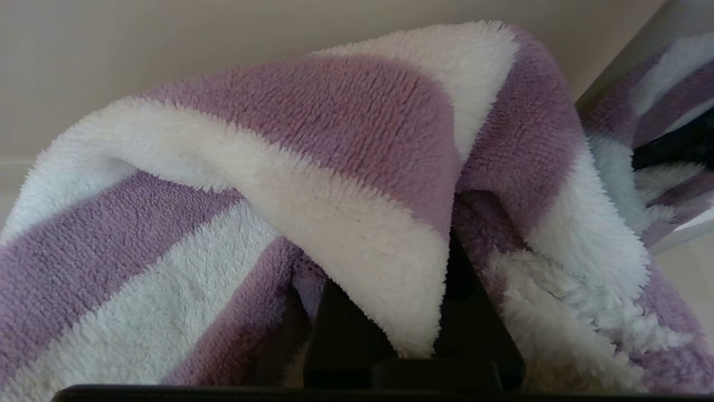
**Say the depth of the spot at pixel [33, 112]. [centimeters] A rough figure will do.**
15

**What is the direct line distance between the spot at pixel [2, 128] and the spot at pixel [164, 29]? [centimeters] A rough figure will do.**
9

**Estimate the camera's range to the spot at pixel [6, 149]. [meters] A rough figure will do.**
0.16

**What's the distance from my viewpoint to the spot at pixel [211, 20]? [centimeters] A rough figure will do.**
13

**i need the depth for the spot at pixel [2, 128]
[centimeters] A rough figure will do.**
15

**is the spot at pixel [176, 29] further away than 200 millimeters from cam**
no

